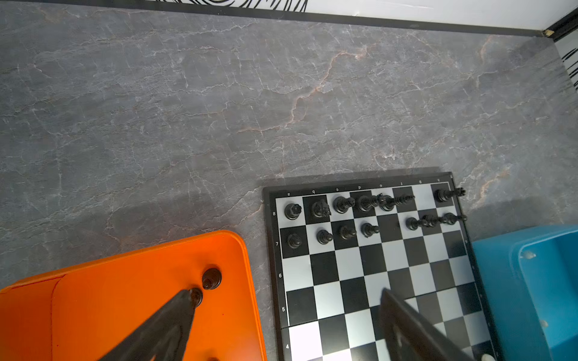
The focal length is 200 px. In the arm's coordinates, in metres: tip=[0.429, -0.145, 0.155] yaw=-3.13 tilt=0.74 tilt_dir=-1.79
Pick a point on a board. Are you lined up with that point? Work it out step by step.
Board: at (330, 280)
Going straight down, the gripper lands at: (259, 264)
Offset right in the picture ≈ 0.080 m
Offset up in the picture ≈ -0.017 m
Picture right, in the arm's axes = (cos(yaw), sin(yaw)) = (cos(-3.13), sin(-3.13)) = (-1.000, -0.012)
Picture up, in the arm's axes = (-sin(yaw), cos(yaw)) = (0.012, -1.000)
Move = offset right × picture right + offset up × picture up = 0.080 × (-1.000, -0.012) + (-0.017) × (0.012, -1.000) = (-0.080, 0.016) m
Goal = tip + move = (0.429, -0.145) + (-0.080, 0.016) = (0.349, -0.129) m
Length of the move = √((-0.080)² + 0.016²) = 0.082 m
Lined up (within 0.02 m)? 0.082 ≥ 0.02, so no
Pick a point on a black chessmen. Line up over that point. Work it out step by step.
Black chessmen: at (344, 203)
Going straight down, the gripper lands at: (259, 264)
Offset right in the picture ≈ 0.099 m
Offset up in the picture ≈ 0.065 m
Picture right, in the arm's axes = (cos(yaw), sin(yaw)) = (cos(-3.13), sin(-3.13)) = (-1.000, -0.012)
Picture up, in the arm's axes = (-sin(yaw), cos(yaw)) = (0.012, -1.000)
Move = offset right × picture right + offset up × picture up = 0.099 × (-1.000, -0.012) + 0.065 × (0.012, -1.000) = (-0.098, -0.066) m
Goal = tip + move = (0.429, -0.145) + (-0.098, -0.066) = (0.331, -0.211) m
Length of the move = √((-0.098)² + (-0.066)²) = 0.118 m
Lined up already (within 0.02 m)? 0.118 ≥ 0.02, so no
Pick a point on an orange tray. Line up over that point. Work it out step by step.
Orange tray: at (71, 311)
Going straight down, the gripper lands at: (259, 264)
Offset right in the picture ≈ -0.176 m
Offset up in the picture ≈ -0.035 m
Picture right, in the arm's axes = (cos(yaw), sin(yaw)) = (cos(-3.13), sin(-3.13)) = (-1.000, -0.012)
Picture up, in the arm's axes = (-sin(yaw), cos(yaw)) = (0.012, -1.000)
Move = offset right × picture right + offset up × picture up = -0.176 × (-1.000, -0.012) + (-0.035) × (0.012, -1.000) = (0.176, 0.037) m
Goal = tip + move = (0.429, -0.145) + (0.176, 0.037) = (0.605, -0.108) m
Length of the move = √(0.176² + 0.037²) = 0.180 m
Lined up already (within 0.02 m)? 0.180 ≥ 0.02, so no
